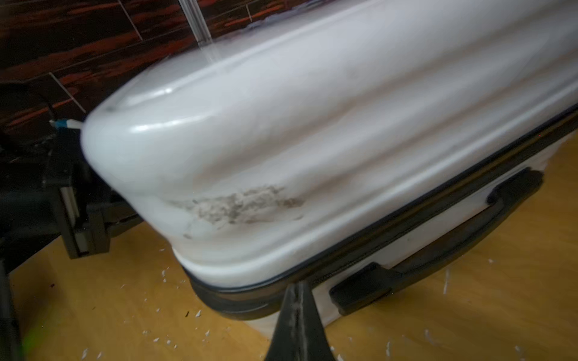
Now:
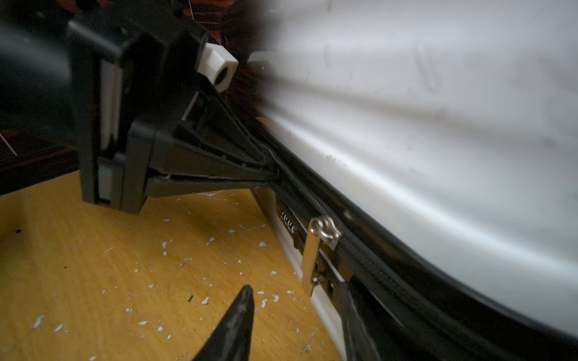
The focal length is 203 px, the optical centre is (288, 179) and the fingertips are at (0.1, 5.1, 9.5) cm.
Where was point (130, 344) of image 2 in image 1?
[150, 356]
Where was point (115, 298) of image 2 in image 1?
[134, 325]
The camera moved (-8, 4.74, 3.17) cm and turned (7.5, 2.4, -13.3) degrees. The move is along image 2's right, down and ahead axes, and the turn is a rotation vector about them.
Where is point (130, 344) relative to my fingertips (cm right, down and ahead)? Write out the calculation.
Same point in image 1: (150, 356)
Lens distortion: small, but non-square pixels can throw off triangulation
Depth: about 17.2 cm
Right of the camera: about -13.5 cm
Down from the camera: about 13.1 cm
From the fingertips = (right, down, depth) - fingertips = (-13.5, 13.1, 17.2) - (0.1, 5.1, 9.5) = (-13.6, 8.0, 7.7) cm
Would the fingertips close on that exact spot? no
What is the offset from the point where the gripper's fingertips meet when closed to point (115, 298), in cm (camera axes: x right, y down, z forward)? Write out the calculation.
Same point in image 1: (134, 325)
Lens distortion: small, but non-square pixels can throw off triangulation
Depth: about 20.4 cm
Right of the camera: about -17.5 cm
Down from the camera: about 11.2 cm
From the fingertips = (right, down, depth) - fingertips = (-17.5, 11.2, 20.4) - (0.1, 5.1, 9.5) = (-17.6, 6.1, 10.9) cm
Would the fingertips close on that exact spot? no
